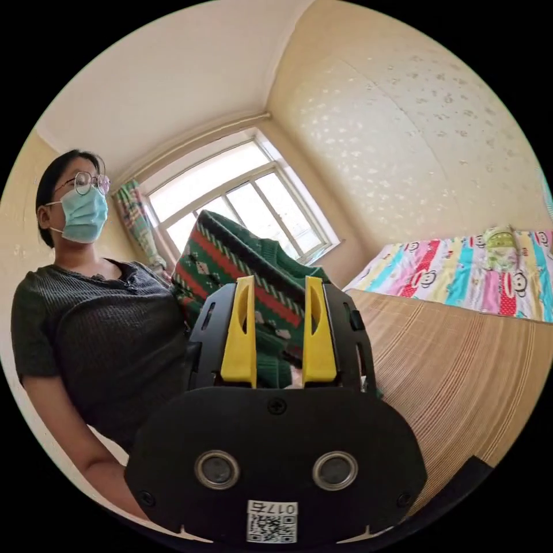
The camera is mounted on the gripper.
From the look of it, point (337, 348) is 7 cm from the camera.
Of point (352, 247) and point (299, 395), the camera is farther from point (352, 247).
Of the two, point (338, 353) and point (303, 242), the one nearest the camera is point (338, 353).
Point (303, 242) and point (352, 247) are 56 cm apart.
The scene depth at point (336, 207) is 159 cm.
The actual distance between point (338, 353) and point (336, 207) is close to 187 cm.
Point (299, 395) and point (337, 348) sit about 3 cm from each other.
The estimated depth of point (347, 252) from the camera is 164 cm.
